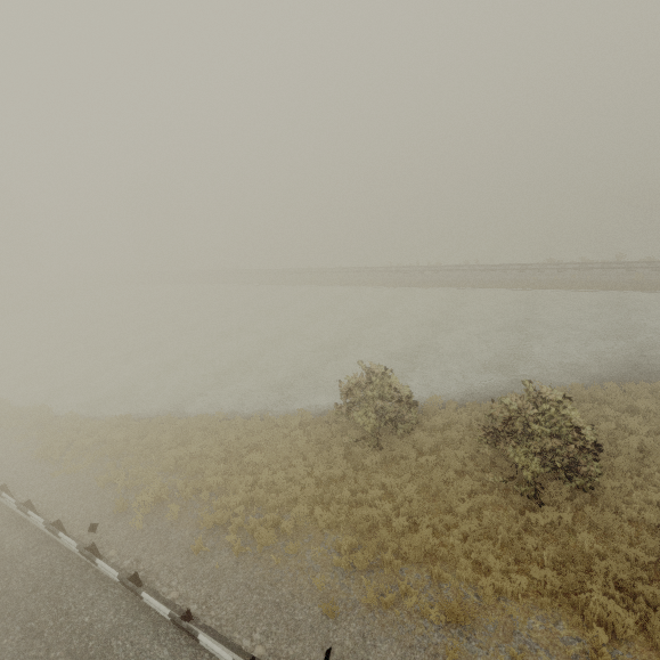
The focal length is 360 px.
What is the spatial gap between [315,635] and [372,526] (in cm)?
320

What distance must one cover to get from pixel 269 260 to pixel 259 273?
1671 cm

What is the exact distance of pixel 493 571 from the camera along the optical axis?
9202 mm

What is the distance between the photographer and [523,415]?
10259 mm

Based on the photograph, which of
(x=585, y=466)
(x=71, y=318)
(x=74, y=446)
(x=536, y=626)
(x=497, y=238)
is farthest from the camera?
(x=497, y=238)

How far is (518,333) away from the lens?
2179 cm

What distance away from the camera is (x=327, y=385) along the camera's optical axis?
64.2 feet

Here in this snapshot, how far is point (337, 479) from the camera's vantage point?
1301cm

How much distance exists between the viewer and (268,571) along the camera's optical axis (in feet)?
33.0

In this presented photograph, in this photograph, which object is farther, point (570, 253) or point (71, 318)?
point (71, 318)

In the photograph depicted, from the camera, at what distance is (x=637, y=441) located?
11.7 meters

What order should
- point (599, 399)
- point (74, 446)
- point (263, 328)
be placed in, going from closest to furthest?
point (599, 399) → point (74, 446) → point (263, 328)

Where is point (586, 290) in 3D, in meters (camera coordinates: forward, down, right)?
(26.09, -2.89, 18.49)

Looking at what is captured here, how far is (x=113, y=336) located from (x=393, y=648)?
114 feet

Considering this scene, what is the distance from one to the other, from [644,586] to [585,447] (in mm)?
2967

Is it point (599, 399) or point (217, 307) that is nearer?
point (599, 399)

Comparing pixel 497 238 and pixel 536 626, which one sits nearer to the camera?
pixel 536 626

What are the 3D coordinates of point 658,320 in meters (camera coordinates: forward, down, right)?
(20.42, -0.53, 18.53)

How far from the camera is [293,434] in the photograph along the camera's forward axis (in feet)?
49.9

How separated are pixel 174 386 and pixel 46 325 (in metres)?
30.7

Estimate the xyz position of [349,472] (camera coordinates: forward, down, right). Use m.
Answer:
(12.73, 4.93, 0.68)
